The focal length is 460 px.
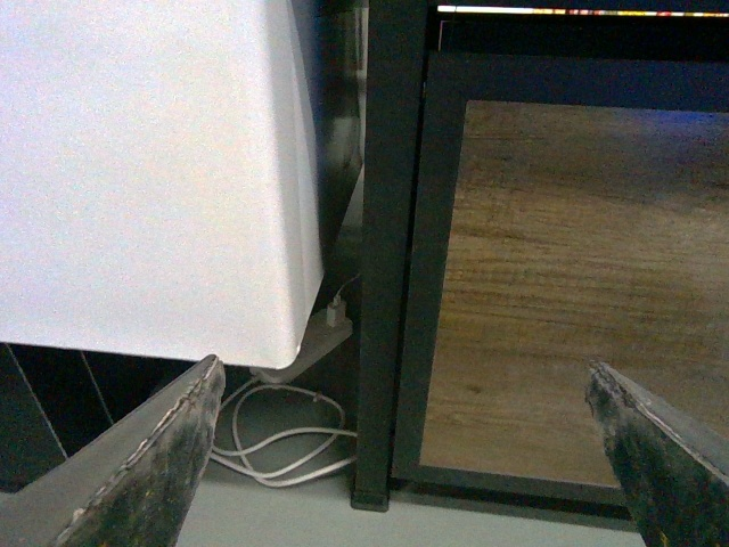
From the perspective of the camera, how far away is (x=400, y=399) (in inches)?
19.88

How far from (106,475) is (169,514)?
20 mm

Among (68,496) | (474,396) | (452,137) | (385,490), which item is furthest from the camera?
(385,490)

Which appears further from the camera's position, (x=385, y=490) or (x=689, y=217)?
(x=385, y=490)

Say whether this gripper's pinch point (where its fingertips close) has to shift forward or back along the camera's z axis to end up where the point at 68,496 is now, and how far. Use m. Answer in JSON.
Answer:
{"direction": "back", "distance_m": 0.041}

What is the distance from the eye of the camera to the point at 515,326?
17.15 inches

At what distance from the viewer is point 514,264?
1.319 feet

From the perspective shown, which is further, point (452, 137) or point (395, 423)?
point (395, 423)

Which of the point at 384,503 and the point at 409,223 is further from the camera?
the point at 384,503

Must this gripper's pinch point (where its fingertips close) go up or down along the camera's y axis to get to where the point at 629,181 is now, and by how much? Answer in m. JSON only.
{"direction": "up", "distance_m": 0.098}

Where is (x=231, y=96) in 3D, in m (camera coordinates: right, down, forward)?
(-0.075, -0.103, 0.256)

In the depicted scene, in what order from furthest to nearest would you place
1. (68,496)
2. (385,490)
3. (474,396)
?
1. (385,490)
2. (474,396)
3. (68,496)

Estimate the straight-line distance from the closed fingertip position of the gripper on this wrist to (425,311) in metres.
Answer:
0.335

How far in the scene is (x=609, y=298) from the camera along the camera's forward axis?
1.340 ft

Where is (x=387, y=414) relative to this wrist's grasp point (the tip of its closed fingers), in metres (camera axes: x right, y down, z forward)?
(0.019, 0.134, 0.419)

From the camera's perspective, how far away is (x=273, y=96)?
0.272 metres

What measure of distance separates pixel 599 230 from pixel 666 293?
0.306ft

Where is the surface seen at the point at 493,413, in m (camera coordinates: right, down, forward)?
(0.144, 0.149, 0.503)

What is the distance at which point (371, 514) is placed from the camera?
0.634m

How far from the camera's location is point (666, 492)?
77 mm

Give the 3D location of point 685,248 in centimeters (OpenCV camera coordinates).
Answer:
(27.1, -2.5, 37.9)

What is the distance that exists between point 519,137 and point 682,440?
30.5 cm

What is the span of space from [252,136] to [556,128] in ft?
0.726

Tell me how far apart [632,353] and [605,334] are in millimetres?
37

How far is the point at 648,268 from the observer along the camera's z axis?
39.0 cm

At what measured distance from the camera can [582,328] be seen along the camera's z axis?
42.8 cm

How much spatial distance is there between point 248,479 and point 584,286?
55.4 cm
